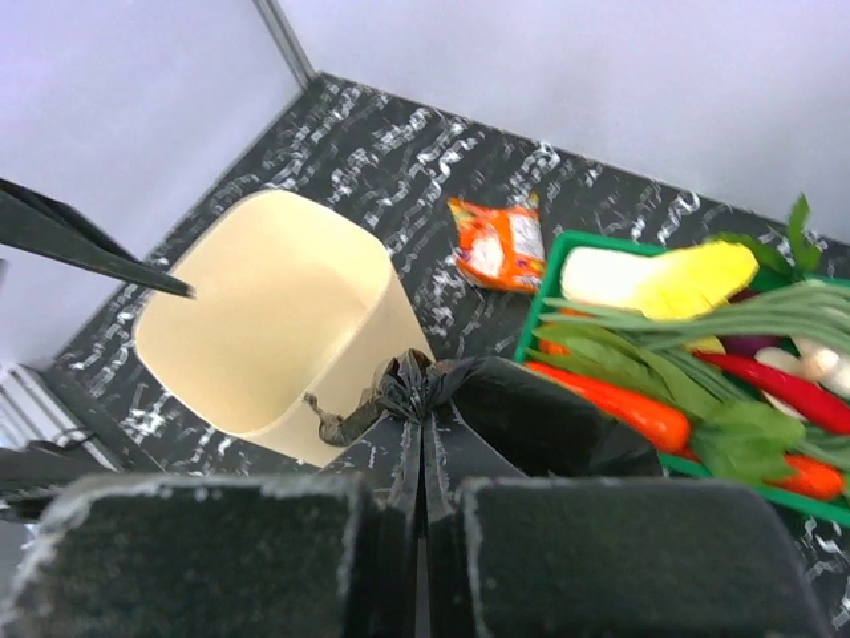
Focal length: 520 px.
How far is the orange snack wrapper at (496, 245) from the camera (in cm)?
71.2
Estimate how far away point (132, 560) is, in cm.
3.1
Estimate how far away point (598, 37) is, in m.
0.595
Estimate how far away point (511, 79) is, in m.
0.732
